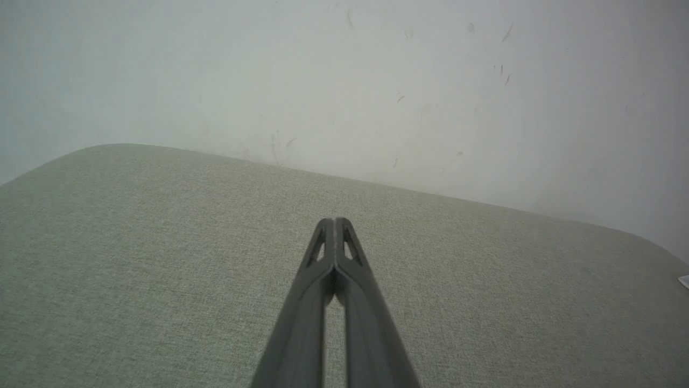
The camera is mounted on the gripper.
Of the spot at pixel (346,28) and the spot at pixel (607,270), nearest the camera position is the spot at pixel (607,270).
The depth of the spot at pixel (603,197) is 57.7 cm.
Relative to the camera, the spot at pixel (510,120) sits at a depth of 49.8 cm.
